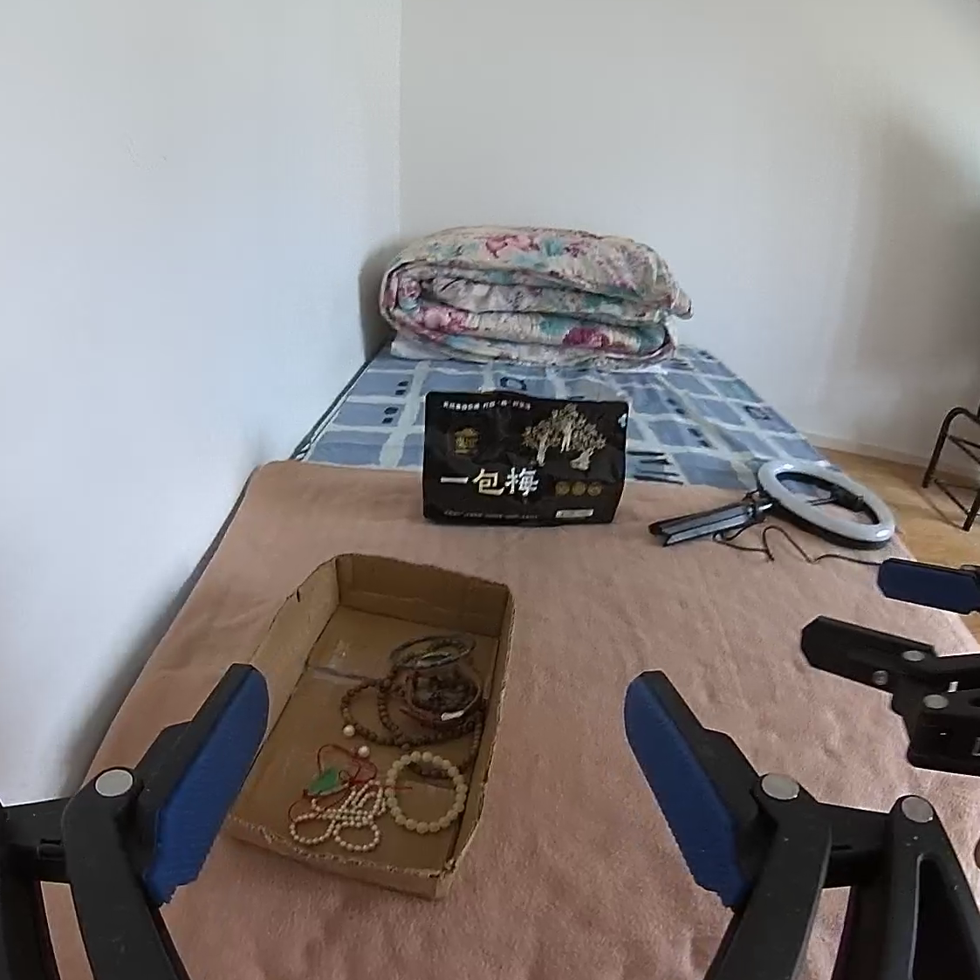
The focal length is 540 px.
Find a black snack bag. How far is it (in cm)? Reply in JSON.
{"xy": [525, 470], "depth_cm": 59.5}
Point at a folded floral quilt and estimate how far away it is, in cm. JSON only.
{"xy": [530, 293], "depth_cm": 113.2}
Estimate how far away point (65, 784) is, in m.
0.315
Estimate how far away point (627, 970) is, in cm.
22.8
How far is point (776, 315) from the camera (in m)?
1.471
